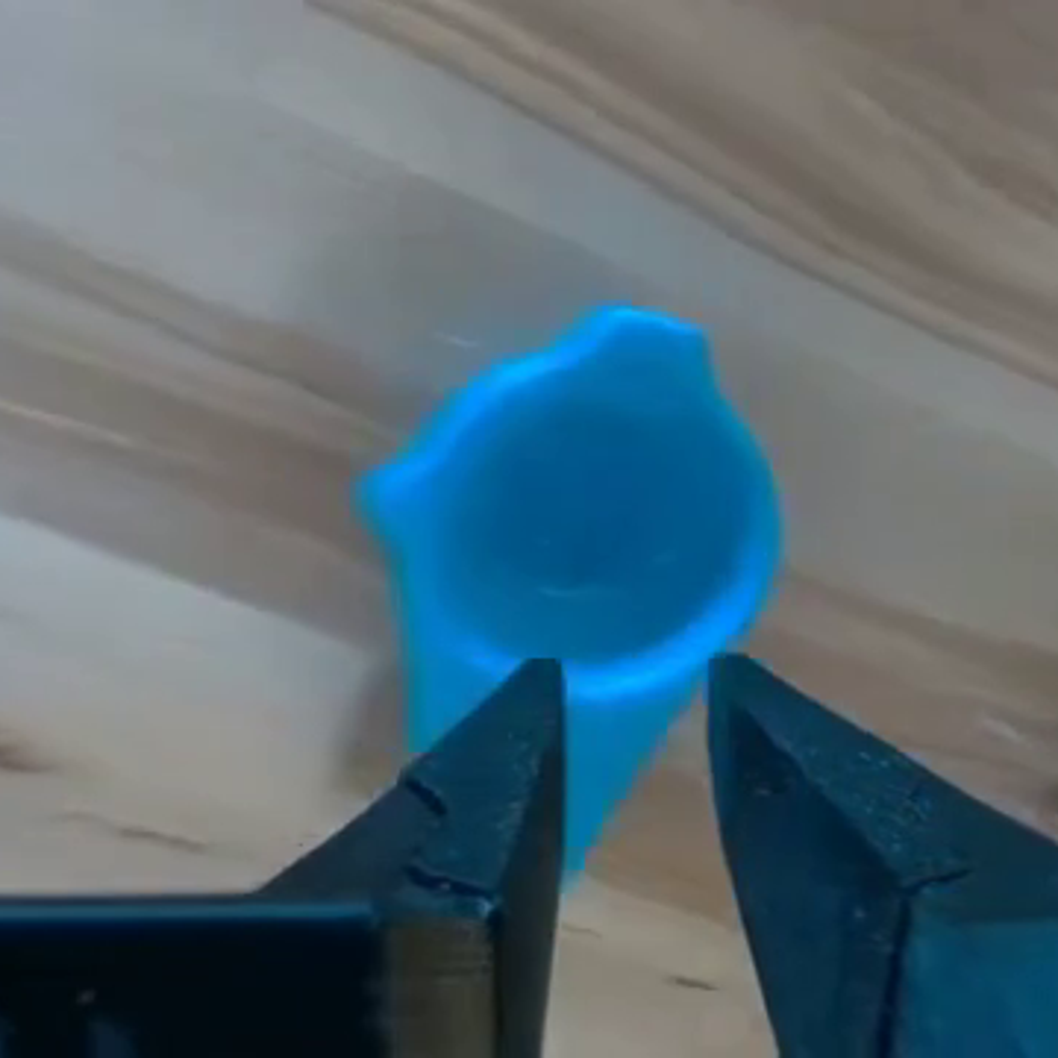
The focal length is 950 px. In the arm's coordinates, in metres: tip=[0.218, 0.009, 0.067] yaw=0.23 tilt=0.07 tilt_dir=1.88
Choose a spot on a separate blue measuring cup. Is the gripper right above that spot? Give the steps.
Separate blue measuring cup: pixel (574, 509)
Spot straight below the gripper: (619, 540)
Offset right in the image ≈ -0.008 m
Offset up in the image ≈ 0.006 m
Image right, in the arm's axes = (cos(yaw), sin(yaw)) = (cos(0.23), sin(0.23)) = (0.974, 0.228)
Image up, in the arm's axes = (-sin(yaw), cos(yaw)) = (-0.228, 0.974)
Move = offset right * image right + offset up * image up = -0.008 * (0.974, 0.228) + 0.006 * (-0.228, 0.974) = (-0.009, 0.004) m
Goal = tip + move = (0.218, 0.009) + (-0.009, 0.004) = (0.209, 0.013) m
Length of the move = sqrt((-0.009)^2 + 0.004^2) = 0.010 m
Lined up (within 0.02 m)? 0.010 < 0.02, so yes
